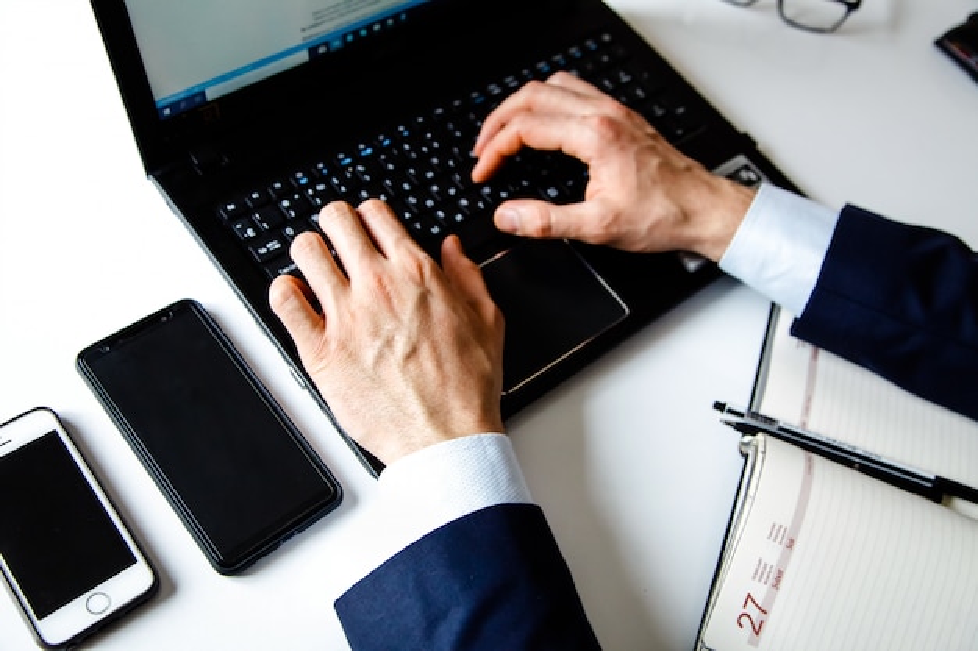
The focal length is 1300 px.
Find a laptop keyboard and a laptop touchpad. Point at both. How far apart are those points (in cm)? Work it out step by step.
Laptop keyboard: pixel (446, 166), depth ≈ 81.2 cm
Laptop touchpad: pixel (547, 306), depth ≈ 78.4 cm
Gap across the image ≈ 10.8 cm
Depth gap = 81.2 - 78.4 = 2.8 cm
Total distance = sqrt(gap across the image^2 + depth gap^2) = sqrt(10.8^2 + 2.8^2) = 11.2 cm
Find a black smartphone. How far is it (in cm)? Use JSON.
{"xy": [208, 434], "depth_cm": 71.3}
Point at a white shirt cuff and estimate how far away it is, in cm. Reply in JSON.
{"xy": [449, 484], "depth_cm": 70.7}
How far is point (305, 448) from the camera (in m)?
0.72
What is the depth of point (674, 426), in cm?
77.3
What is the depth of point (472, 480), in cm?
70.6
